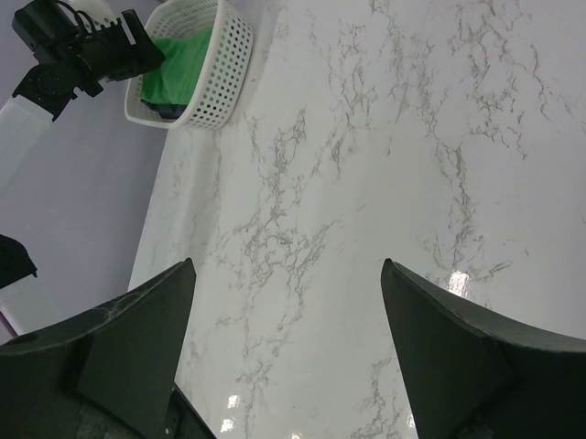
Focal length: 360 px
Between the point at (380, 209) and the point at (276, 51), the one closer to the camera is the point at (380, 209).
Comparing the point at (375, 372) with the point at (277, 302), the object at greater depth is the point at (277, 302).
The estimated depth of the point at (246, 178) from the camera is 55.5 centimetres.
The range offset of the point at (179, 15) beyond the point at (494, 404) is 63.8 centimetres.
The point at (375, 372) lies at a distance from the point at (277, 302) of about 15.8 centimetres.
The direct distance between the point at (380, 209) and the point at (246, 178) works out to 24.8 centimetres.
